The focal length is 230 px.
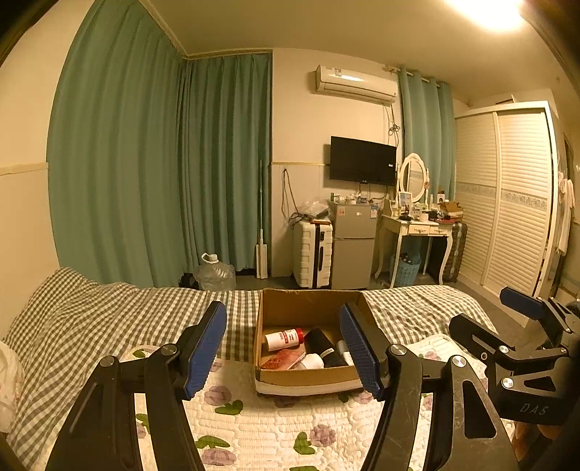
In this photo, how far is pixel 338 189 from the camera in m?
2.183

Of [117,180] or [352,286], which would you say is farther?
[352,286]

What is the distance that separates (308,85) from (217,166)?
1.255 m

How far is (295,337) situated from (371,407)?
8.23 inches

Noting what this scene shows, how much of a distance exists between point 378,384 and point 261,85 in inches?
97.60

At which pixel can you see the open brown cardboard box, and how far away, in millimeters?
(312, 349), 411 millimeters

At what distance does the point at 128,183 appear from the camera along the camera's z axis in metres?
1.128

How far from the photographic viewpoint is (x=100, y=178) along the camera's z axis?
866mm

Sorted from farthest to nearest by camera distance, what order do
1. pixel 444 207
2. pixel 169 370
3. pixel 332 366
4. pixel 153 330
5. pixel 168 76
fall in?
pixel 444 207
pixel 168 76
pixel 153 330
pixel 332 366
pixel 169 370

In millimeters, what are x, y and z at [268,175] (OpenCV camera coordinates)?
(-206, -585, 2137)

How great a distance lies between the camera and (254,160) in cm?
212.1

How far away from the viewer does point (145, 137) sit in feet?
4.113

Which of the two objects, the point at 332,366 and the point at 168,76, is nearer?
the point at 332,366

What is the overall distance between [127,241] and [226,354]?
3.850 feet

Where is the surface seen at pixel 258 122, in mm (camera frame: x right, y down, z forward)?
(-305, -1138, 2028)

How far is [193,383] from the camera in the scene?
0.065m

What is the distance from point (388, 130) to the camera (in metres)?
2.079

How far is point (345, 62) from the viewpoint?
1868mm
